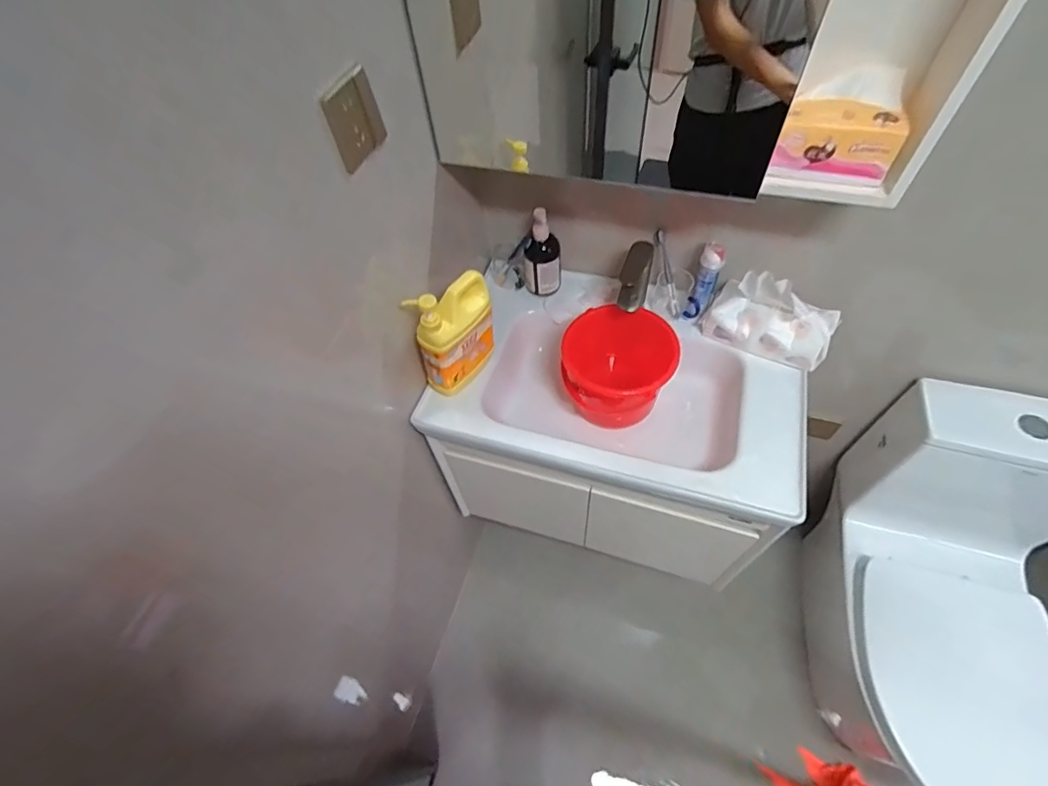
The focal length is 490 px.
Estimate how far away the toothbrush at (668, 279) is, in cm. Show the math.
Edges: (656, 231), (673, 318)
Physical size across the view: about 18.1 cm
Size in the image = sqrt((673 - 656)^2 + (318 - 231)^2) = 89 px
Distance = focal length * physical size / size in the image = 490 * 18.1 / 89 = 99.7 cm
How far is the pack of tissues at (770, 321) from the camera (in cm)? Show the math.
Edges: (712, 300), (829, 347)
Physical size across the view: about 23.2 cm
Size in the image = sqrt((829 - 712)^2 + (347 - 300)^2) = 126 px
Distance = focal length * physical size / size in the image = 490 * 23.2 / 126 = 90.2 cm
